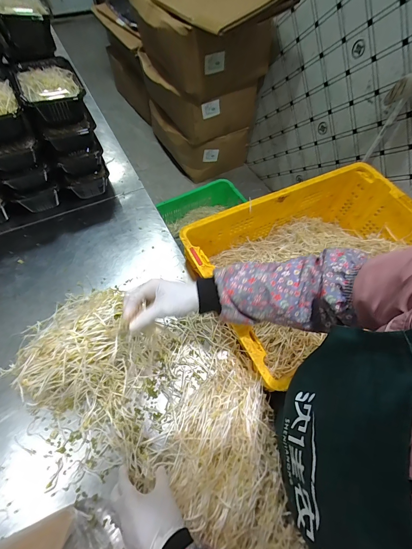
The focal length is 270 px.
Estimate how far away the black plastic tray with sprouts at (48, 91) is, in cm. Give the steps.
Endpoints: (15, 90), (85, 90)
Actual size ≈ 14.9 cm
Size in the image = 85 - 15 = 70 px
Depth = focal length · actual size / size in the image = 270 · 14.9 / 70 = 57.5 cm
